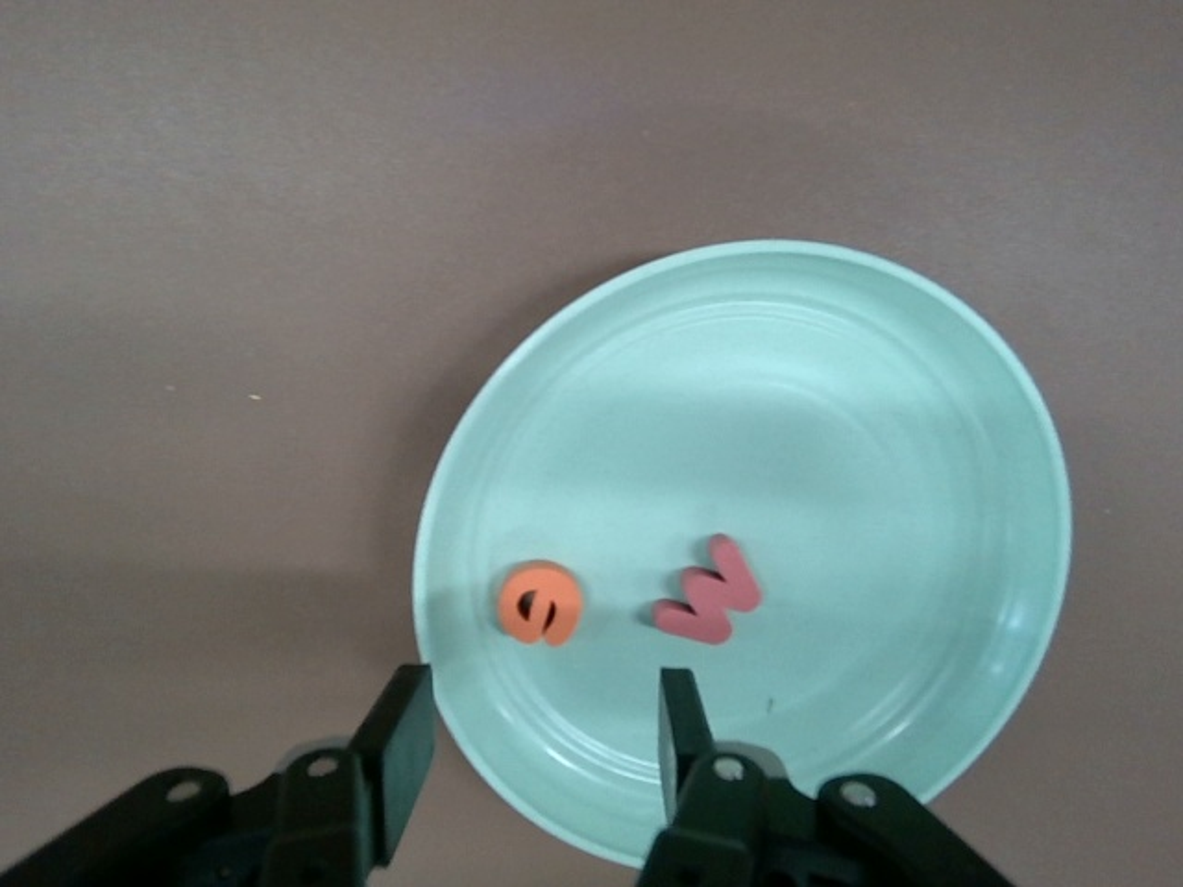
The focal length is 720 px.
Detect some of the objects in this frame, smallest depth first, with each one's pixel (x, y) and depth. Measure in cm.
- orange foam letter: [540, 599], 22.0 cm
- red foam letter: [731, 584], 22.9 cm
- mint green plate: [891, 477], 22.9 cm

